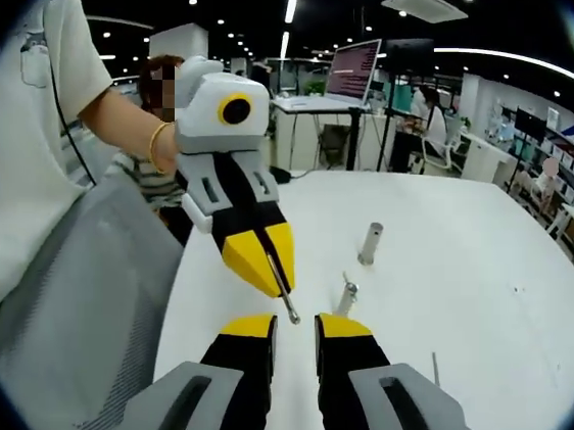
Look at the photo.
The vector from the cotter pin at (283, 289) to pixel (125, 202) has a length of 25 cm.
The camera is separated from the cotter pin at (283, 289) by 13 cm.
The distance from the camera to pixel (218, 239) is 14 cm.
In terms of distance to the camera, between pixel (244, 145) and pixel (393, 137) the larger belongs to pixel (393, 137).
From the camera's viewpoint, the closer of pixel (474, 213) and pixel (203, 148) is pixel (203, 148).
